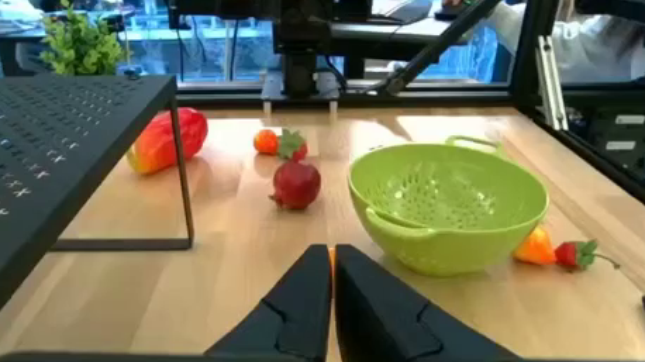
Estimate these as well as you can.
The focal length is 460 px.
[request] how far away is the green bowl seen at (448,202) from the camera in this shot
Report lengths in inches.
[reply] 15.4 inches
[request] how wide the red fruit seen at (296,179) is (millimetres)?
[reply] 46 millimetres
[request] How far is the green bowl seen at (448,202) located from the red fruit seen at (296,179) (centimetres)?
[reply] 14.3 centimetres
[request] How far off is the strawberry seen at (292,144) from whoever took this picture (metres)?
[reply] 0.561 metres
